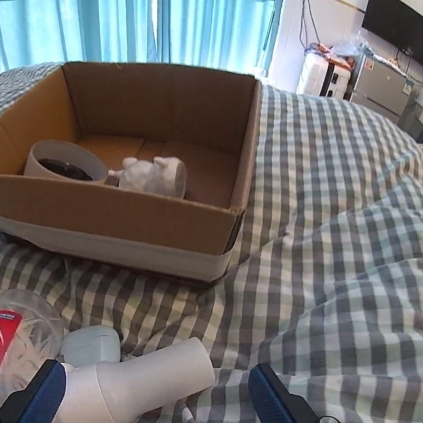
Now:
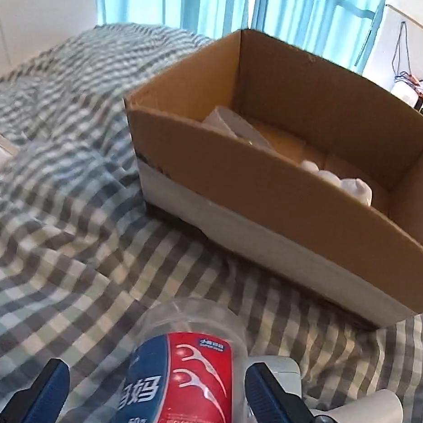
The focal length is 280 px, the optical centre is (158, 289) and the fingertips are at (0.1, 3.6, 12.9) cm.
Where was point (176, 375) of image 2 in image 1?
out of view
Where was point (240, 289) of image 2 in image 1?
[70, 280]
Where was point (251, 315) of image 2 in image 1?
[76, 298]
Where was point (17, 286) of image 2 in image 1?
out of view
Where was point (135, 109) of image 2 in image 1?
out of view
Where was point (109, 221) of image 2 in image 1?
out of view
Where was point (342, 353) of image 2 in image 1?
[170, 313]
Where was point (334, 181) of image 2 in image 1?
[140, 167]
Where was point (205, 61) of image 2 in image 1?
[25, 108]
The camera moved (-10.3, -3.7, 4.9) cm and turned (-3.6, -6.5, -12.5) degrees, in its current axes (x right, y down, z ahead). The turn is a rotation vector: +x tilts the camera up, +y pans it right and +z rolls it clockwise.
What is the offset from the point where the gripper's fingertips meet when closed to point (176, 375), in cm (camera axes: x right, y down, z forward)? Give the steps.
Same point in image 1: out of view, so can't triangulate
Depth ≈ 10.6 cm
Right of the camera = (x − centre x) × depth / focal length = (176 − 158) × 10.6 / 280 = 0.7 cm
Down from the camera = (y − centre y) × depth / focal length = (375 − 289) × 10.6 / 280 = 3.3 cm
Offset = (right, down, depth) − fingertips = (0.7, 3.3, 10.6) − (0.1, 3.6, 12.9) = (0.6, -0.3, -2.3) cm
Would closing now pinch that exact spot? yes
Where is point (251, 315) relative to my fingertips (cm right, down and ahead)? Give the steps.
Same point in image 1: (76, 298)
Lens distortion: small
Without the rotation = (76, 298) rotated by (3.6, 6.5, 12.5) degrees = (111, 266)
Disparity in x = 111 − 251 = -140 px
Pixels from centre = 111 − 158 = -47 px
Depth = (focal length × move right − pixels from centre × move ahead) / disparity = (280 × (-10.3) − (-47) × 4.9) / (-140) = (-2884 − (-230.3)) / (-140) = -2653.7 / (-140) = 19.0 cm
Right of the camera ≈ 6.5 cm
Down from the camera ≈ 1.8 cm
Offset = (right, down, depth) − fingertips = (6.5, 1.8, 19.0) − (0.1, 3.6, 12.9) = (6.4, -1.8, 6.1) cm
Would closing now pinch that exact spot? no
